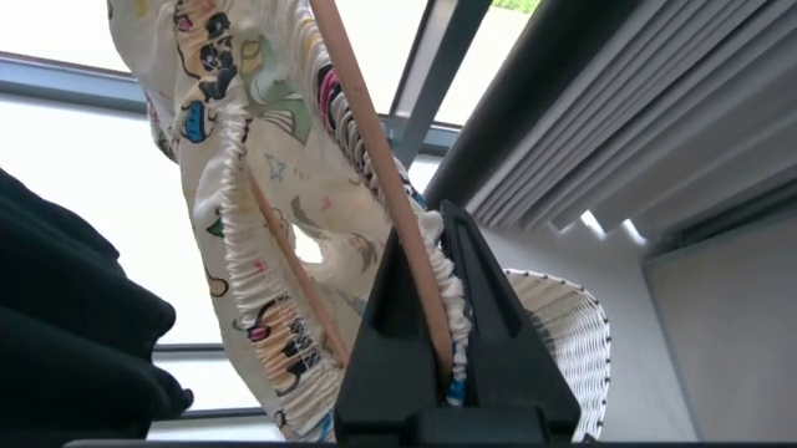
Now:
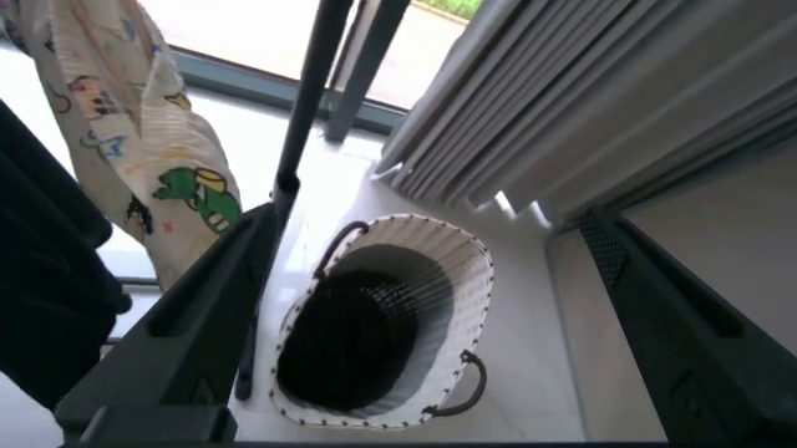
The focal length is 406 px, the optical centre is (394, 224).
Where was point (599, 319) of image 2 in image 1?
[723, 355]
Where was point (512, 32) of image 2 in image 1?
[613, 40]
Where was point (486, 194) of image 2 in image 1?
[571, 216]
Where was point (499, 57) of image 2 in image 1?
[597, 70]
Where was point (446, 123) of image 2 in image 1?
[529, 148]
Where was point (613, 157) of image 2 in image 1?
[731, 165]
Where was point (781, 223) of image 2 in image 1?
out of view
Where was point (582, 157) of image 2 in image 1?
[690, 168]
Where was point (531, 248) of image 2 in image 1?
[626, 271]
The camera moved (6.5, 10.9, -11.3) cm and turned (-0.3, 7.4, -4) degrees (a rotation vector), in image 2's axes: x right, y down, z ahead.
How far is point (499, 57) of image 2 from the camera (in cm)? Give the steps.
Match in image 1: (597, 70)
Lens distortion: small
With the camera's turn undone = (597, 70) rotated by (0.3, -7.4, 4) degrees = (545, 88)
Shift in x = 545 − 499 = 46 px
Pixels from centre = 545 − 394 = 151 px
Depth = (focal length × move right − pixels from centre × move ahead) ÷ shift = (406 × 6.5 − 151 × (-11.3)) ÷ 46 = (2639 − (-1706.3)) ÷ 46 = 4345.3 ÷ 46 = 94.5 cm
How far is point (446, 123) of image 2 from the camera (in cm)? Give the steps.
Match in image 1: (529, 148)
Lens distortion: small
With the camera's turn undone = (529, 148) rotated by (0.3, -7.4, 4) degrees = (478, 156)
Shift in y = 156 − 123 = 33 px
Pixels from centre = 156 − 224 = -68 px
Depth = (focal length × move down − pixels from centre × move ahead) ÷ shift = (406 × 10.9 − (-68) × (-11.3)) ÷ 33 = (4425.4 − 768.4) ÷ 33 = 3657 ÷ 33 = 110.8 cm
